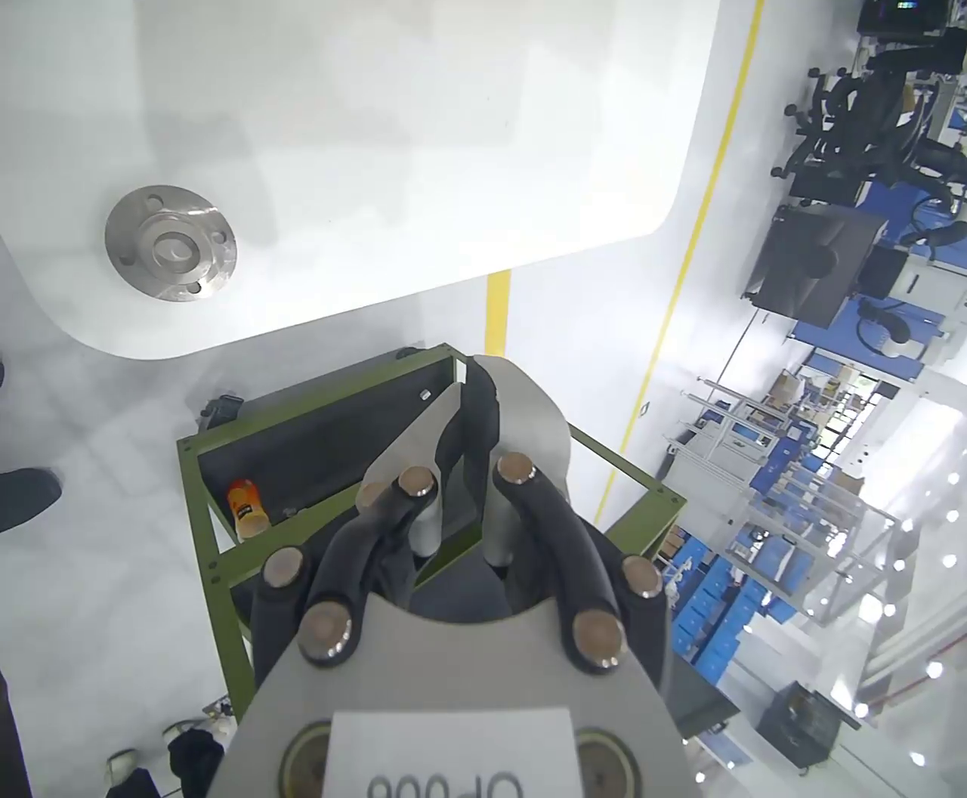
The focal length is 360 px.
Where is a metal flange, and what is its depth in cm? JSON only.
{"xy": [171, 243], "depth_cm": 18.2}
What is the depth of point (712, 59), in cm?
133.1
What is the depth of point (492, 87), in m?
0.25
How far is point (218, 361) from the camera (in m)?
0.76
